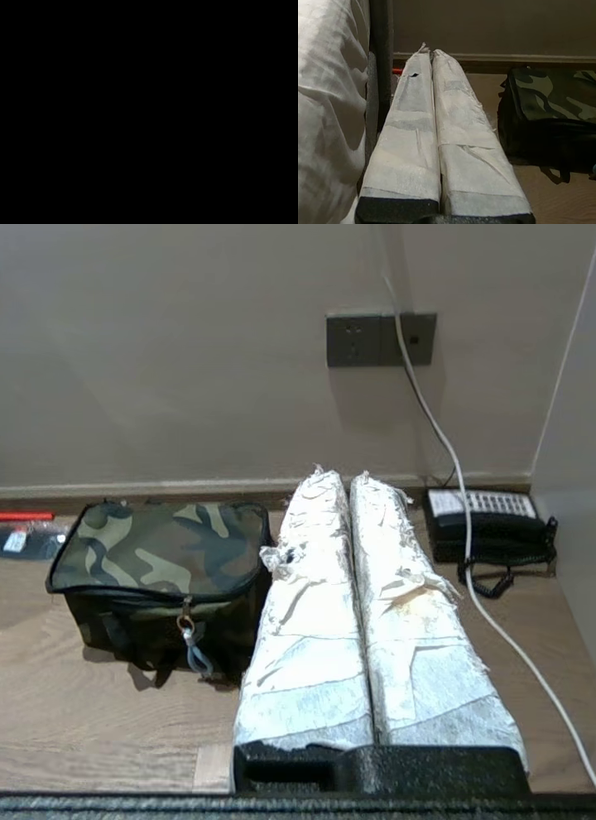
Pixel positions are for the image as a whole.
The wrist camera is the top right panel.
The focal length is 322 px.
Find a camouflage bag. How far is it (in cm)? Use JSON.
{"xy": [573, 113], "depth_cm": 75.0}
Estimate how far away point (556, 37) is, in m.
1.00
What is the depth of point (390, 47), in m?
0.74
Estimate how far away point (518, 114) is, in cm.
76.3
